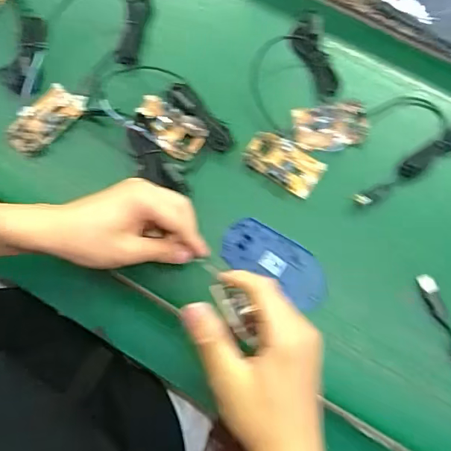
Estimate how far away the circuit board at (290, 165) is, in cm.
45.0
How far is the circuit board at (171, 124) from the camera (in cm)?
45.4
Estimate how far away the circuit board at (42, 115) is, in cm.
45.9
